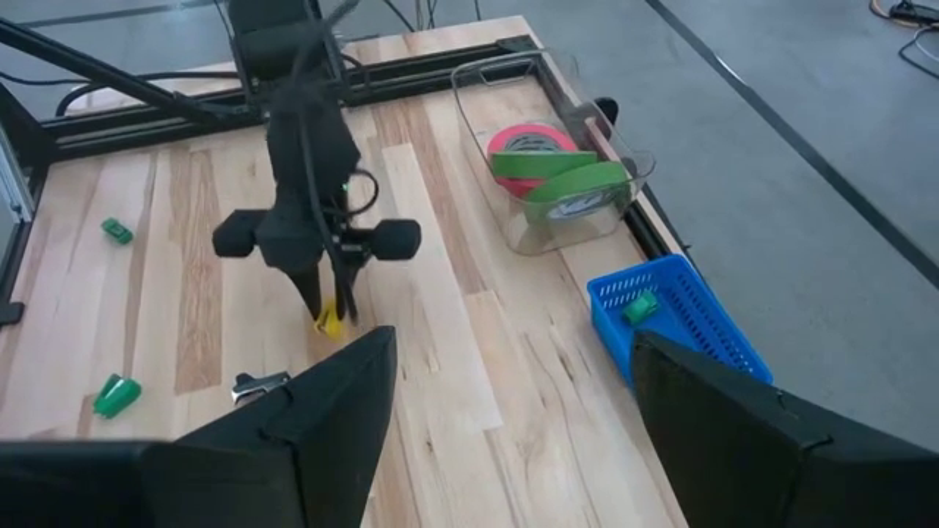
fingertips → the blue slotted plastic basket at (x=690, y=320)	0.450 m
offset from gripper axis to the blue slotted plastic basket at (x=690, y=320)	right by 0.220 m, down by 0.173 m
